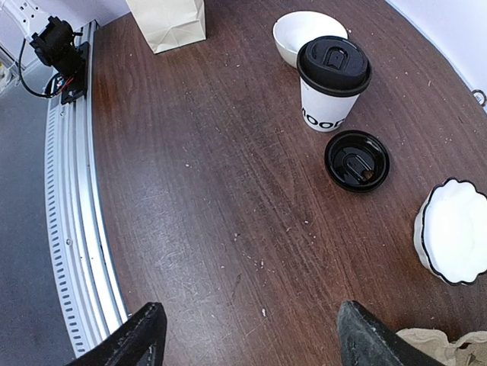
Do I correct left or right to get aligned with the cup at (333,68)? Right.
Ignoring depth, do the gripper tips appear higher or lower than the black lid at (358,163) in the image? Lower.
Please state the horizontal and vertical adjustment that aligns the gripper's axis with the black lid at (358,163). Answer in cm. Right 14.7cm / down 2.3cm.
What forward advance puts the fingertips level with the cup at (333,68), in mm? Around 211mm.
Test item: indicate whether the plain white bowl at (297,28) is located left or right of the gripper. Right.
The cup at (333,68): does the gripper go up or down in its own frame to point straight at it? Up.
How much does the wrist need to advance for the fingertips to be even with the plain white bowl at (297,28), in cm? Around 38.9cm.
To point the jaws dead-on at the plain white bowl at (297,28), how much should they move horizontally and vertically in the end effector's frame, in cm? Right 8.1cm / up 17.0cm.
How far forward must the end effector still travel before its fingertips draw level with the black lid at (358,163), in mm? Around 247mm.
